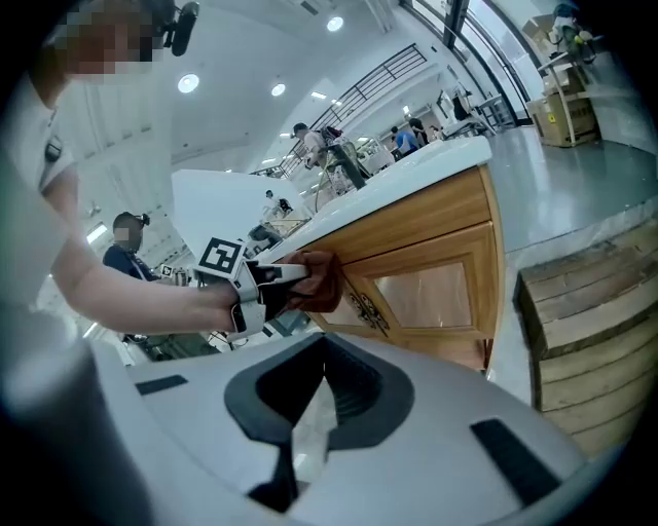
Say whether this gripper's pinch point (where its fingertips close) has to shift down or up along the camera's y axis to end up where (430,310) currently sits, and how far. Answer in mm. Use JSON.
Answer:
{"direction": "down", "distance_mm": 56}

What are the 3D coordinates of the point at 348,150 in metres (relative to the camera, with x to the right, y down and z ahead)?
(0.123, -0.656, 0.825)

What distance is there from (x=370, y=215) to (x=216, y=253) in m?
0.24

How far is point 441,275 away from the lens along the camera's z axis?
22.8cm

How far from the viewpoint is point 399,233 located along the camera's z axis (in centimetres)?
22.2

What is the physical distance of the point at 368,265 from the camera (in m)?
0.29

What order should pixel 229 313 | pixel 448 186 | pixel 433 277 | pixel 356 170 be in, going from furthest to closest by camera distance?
pixel 356 170, pixel 433 277, pixel 229 313, pixel 448 186

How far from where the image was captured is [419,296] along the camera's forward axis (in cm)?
27.7

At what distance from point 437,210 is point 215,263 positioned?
31.4 cm

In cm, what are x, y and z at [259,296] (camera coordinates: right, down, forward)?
(-10.8, 5.9, 23.2)

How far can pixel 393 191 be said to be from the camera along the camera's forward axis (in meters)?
0.19

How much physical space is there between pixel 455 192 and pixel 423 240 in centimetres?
8.3

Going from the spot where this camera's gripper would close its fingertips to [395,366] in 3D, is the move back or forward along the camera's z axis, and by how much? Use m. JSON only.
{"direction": "back", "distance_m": 0.046}

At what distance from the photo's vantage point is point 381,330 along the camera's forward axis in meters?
0.39

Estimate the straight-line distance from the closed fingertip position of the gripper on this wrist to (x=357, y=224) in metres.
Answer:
0.19

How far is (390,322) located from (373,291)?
0.11m

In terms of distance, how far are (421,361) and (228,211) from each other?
4.32 m

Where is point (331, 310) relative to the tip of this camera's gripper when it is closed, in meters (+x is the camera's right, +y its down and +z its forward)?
(0.015, 0.058, 0.217)

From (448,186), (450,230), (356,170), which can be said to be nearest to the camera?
(448,186)

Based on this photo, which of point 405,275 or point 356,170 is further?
point 356,170

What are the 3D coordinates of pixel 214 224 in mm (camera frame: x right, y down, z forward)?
(-2517, -770, 2976)

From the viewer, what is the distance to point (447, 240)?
0.19 m

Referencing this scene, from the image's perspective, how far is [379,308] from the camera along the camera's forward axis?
0.35 meters

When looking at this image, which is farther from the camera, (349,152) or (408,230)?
(349,152)

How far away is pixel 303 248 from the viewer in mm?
352

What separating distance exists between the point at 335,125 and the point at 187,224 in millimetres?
5798

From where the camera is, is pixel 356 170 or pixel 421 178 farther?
pixel 356 170
